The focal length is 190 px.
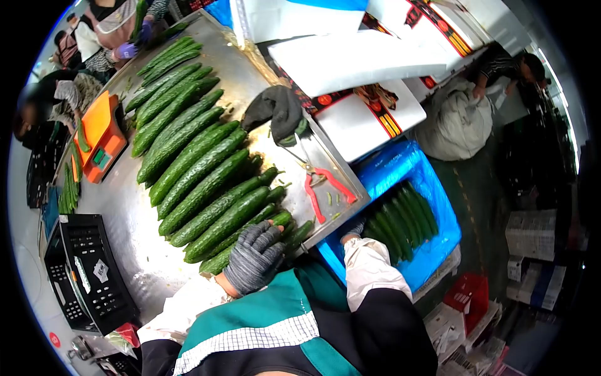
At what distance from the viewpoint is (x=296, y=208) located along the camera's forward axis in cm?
46.5

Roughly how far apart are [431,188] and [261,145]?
22.10 inches

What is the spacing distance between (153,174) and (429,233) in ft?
3.056

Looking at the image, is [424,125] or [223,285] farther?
[424,125]

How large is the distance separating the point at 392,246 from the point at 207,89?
2.694 feet

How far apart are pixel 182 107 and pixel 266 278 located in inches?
17.62

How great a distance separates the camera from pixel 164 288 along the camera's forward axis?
0.423 metres

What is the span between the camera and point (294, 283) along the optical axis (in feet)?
0.879

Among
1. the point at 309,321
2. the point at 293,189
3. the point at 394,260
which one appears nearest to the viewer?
the point at 309,321

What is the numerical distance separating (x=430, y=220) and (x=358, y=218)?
309mm

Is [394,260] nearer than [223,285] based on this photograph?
No

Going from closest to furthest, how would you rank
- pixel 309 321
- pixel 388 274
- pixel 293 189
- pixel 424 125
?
pixel 309 321 < pixel 388 274 < pixel 293 189 < pixel 424 125

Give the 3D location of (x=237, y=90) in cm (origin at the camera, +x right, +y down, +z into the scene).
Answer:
(-18.3, -28.5, 48.2)

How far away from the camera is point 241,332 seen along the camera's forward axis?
0.578 feet

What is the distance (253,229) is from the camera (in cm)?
32.9

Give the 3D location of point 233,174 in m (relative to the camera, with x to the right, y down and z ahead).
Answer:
(-0.136, -0.031, 0.378)

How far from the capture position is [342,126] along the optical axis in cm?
53.1

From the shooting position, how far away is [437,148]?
1127mm

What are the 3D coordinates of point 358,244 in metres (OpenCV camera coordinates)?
(0.155, 0.147, 0.479)

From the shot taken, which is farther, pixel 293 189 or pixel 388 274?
pixel 293 189

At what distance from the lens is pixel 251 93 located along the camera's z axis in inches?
18.92

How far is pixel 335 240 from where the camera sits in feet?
1.878

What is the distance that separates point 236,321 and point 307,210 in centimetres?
31.0
